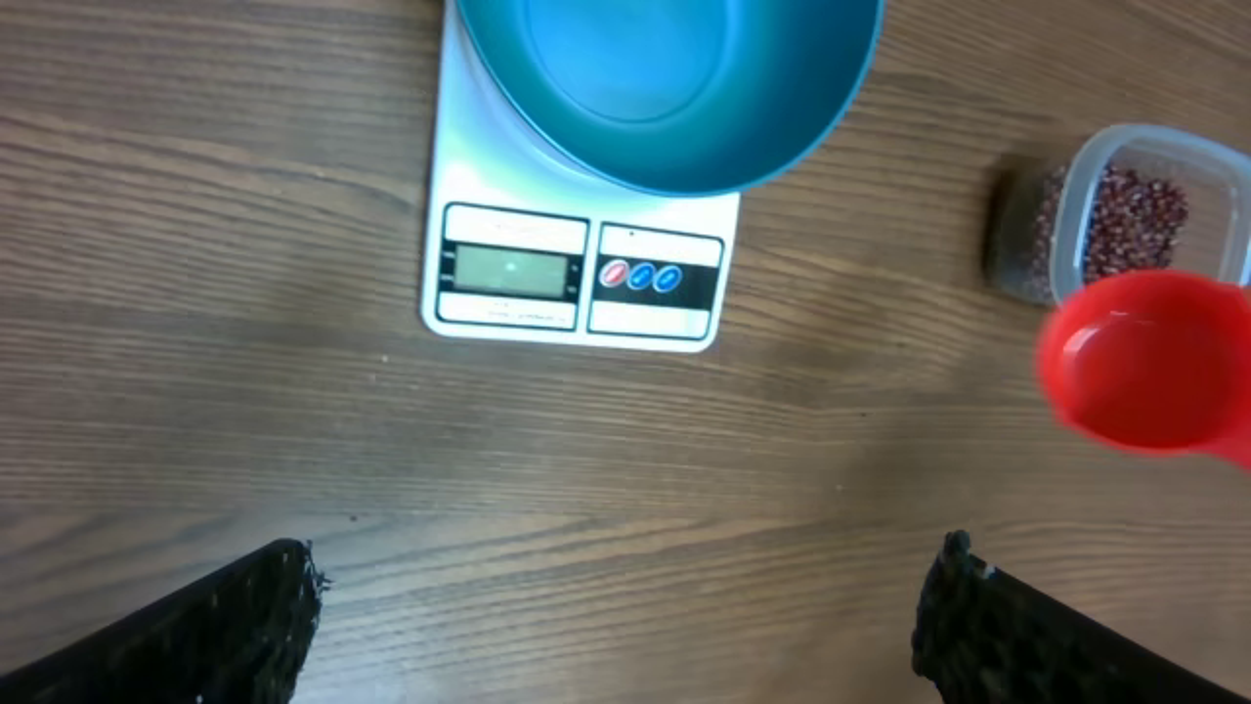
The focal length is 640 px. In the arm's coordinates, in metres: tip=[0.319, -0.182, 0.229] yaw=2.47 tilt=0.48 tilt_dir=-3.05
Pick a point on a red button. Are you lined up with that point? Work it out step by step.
Red button: at (614, 272)
Spot straight below the gripper: (455, 359)
Error right in the image ≈ 0.076 m
Error up in the image ≈ 0.044 m
Image right, in the arm's axes = (cos(yaw), sin(yaw)) = (cos(2.47), sin(2.47)) = (-0.783, 0.622)
Image up, in the arm's axes = (-sin(yaw), cos(yaw)) = (-0.622, -0.783)
Move = error right × image right + error up × image up = 0.076 × (-0.783, 0.622) + 0.044 × (-0.622, -0.783) = (-0.087, 0.013) m
New position = tip + move = (0.319, -0.182) + (-0.087, 0.013) = (0.232, -0.169) m
Distance to move = √((-0.087)² + 0.013²) = 0.088 m
Lined up (within 0.02 m)? 0.088 ≥ 0.02, so no
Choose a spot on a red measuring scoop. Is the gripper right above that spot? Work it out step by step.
Red measuring scoop: at (1144, 345)
Spot straight below the gripper: (455, 359)
Error right in the image ≈ 0.220 m
Error up in the image ≈ 0.022 m
Image right, in the arm's axes = (cos(yaw), sin(yaw)) = (cos(2.47), sin(2.47)) = (-0.783, 0.622)
Image up, in the arm's axes = (-sin(yaw), cos(yaw)) = (-0.622, -0.783)
Move = error right × image right + error up × image up = 0.220 × (-0.783, 0.622) + 0.022 × (-0.622, -0.783) = (-0.186, 0.120) m
New position = tip + move = (0.319, -0.182) + (-0.186, 0.120) = (0.133, -0.062) m
Distance to move = √((-0.186)² + 0.120²) = 0.221 m
Lined up (within 0.02 m)? 0.221 ≥ 0.02, so no
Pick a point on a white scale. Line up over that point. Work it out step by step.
White scale: at (575, 261)
Spot straight below the gripper: (455, 359)
Error right in the image ≈ 0.055 m
Error up in the image ≈ 0.049 m
Image right, in the arm's axes = (cos(yaw), sin(yaw)) = (cos(2.47), sin(2.47)) = (-0.783, 0.622)
Image up, in the arm's axes = (-sin(yaw), cos(yaw)) = (-0.622, -0.783)
Move = error right × image right + error up × image up = 0.055 × (-0.783, 0.622) + 0.049 × (-0.622, -0.783) = (-0.074, -0.004) m
New position = tip + move = (0.319, -0.182) + (-0.074, -0.004) = (0.245, -0.186) m
Distance to move = √((-0.074)² + (-0.004)²) = 0.074 m
Lined up already (within 0.02 m)? 0.074 ≥ 0.02, so no
